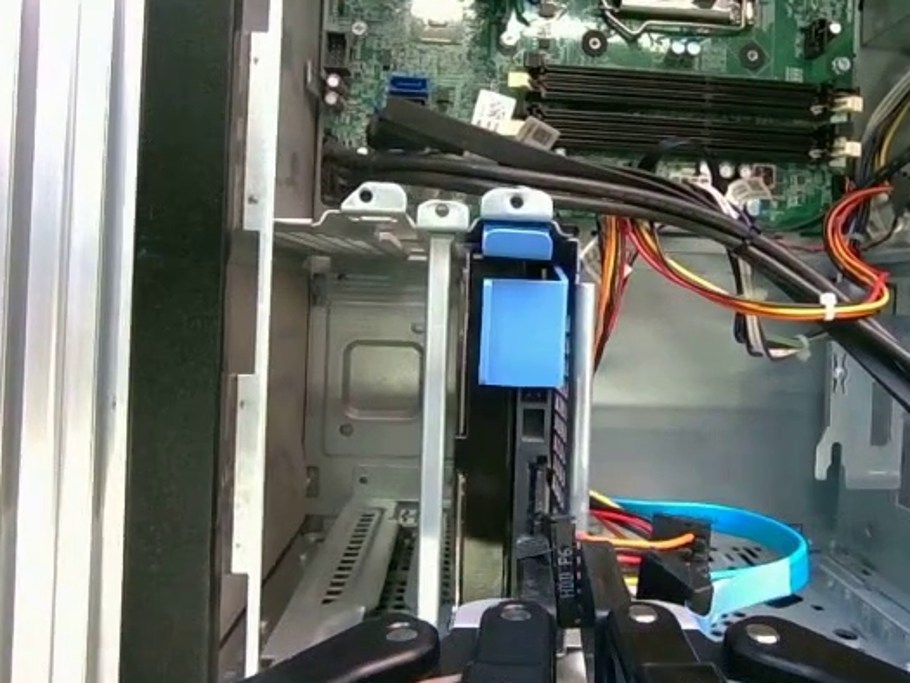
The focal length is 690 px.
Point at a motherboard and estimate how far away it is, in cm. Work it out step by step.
Pixel: (631, 18)
Edges: (323, 50), (853, 50)
Size in the image = 853 − 323 = 530 px
Actual size ≈ 24.6 cm
Depth = focal length × actual size / size in the image = 690 × 24.6 / 530 = 32.0 cm
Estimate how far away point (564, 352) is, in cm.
17.2
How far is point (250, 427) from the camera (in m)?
0.152
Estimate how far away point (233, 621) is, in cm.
15.1
